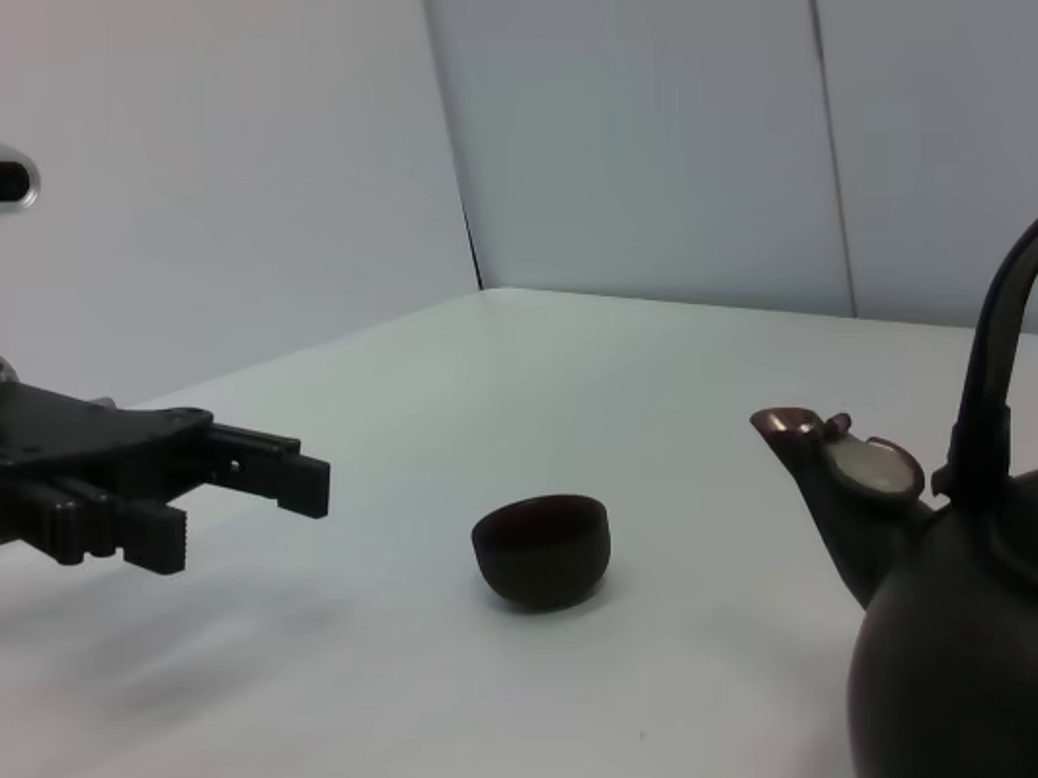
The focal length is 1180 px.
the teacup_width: 1.9 inches
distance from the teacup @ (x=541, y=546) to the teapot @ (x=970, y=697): 8.9 inches
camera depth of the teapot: 8.1 inches
